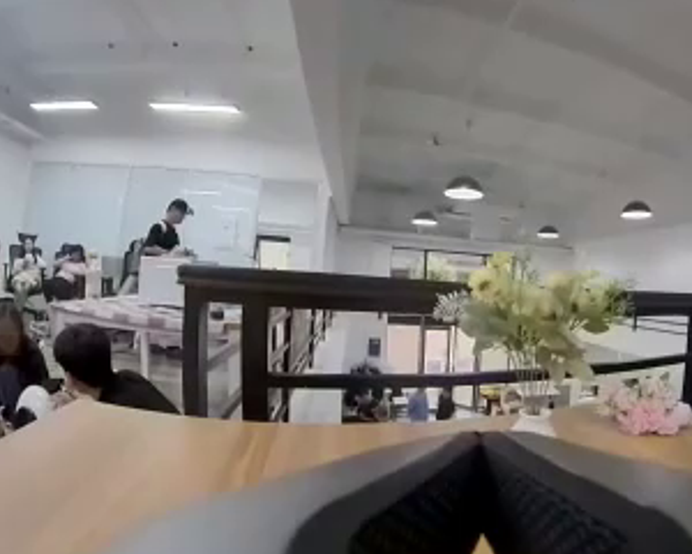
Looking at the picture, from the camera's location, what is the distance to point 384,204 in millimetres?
6092

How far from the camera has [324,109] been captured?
8.857 feet

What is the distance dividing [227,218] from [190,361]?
4858mm

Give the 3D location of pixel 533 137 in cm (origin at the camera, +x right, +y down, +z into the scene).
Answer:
(289.9, -228.8, 474.8)

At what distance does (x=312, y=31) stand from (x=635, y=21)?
319.5 cm

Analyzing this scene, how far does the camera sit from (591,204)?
5680 mm

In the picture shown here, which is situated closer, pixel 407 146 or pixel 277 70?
pixel 277 70

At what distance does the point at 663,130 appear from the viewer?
362.5cm

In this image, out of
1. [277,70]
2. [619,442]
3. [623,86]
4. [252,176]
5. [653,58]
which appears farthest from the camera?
[252,176]

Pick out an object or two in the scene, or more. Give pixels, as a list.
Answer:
- flowers (533, 310)

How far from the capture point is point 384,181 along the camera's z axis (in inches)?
238.70

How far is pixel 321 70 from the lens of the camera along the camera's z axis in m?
2.183

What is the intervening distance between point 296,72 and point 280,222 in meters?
2.175

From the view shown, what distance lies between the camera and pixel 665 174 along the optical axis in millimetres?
4413

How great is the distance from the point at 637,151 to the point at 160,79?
7.797 metres

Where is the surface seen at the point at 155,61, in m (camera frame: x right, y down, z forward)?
(-2.839, -2.910, 4.450)

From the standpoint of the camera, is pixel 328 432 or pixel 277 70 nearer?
pixel 328 432

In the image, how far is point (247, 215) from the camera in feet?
17.664
